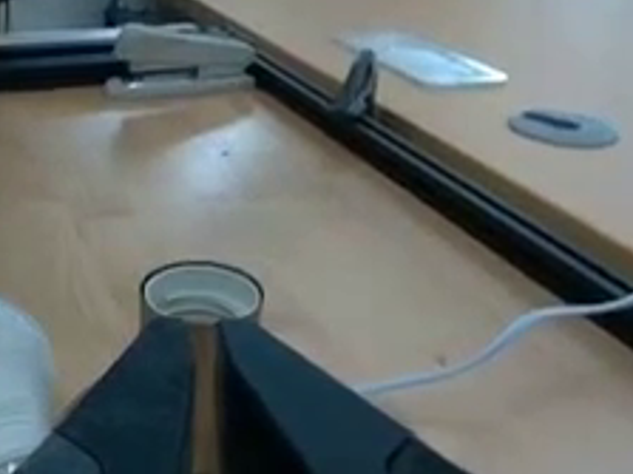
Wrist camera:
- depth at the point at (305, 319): 44.5 centimeters
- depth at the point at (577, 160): 67.8 centimeters
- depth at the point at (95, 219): 52.0 centimeters
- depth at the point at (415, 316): 46.0 centimeters
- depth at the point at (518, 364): 43.3 centimeters
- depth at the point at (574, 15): 112.2 centimeters
